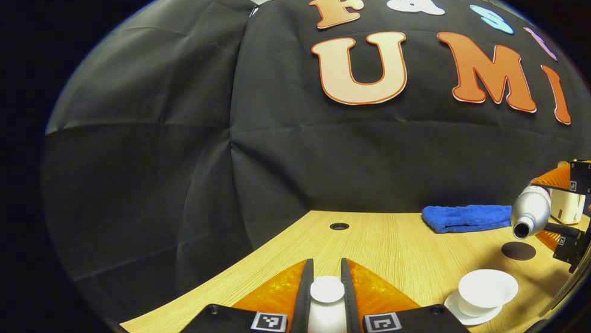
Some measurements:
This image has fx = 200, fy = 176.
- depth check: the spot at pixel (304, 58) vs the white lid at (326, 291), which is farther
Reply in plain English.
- That would be the spot at pixel (304, 58).
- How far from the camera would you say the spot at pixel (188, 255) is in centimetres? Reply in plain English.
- 45.4 centimetres from the camera.
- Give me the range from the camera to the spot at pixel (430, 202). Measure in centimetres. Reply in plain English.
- About 49.7 centimetres.
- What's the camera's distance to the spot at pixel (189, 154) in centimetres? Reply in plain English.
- Close to 51.8 centimetres.
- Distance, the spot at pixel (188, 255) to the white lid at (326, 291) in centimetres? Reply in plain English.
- It comes to 54.7 centimetres.
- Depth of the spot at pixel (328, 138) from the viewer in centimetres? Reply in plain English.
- Roughly 61.7 centimetres.
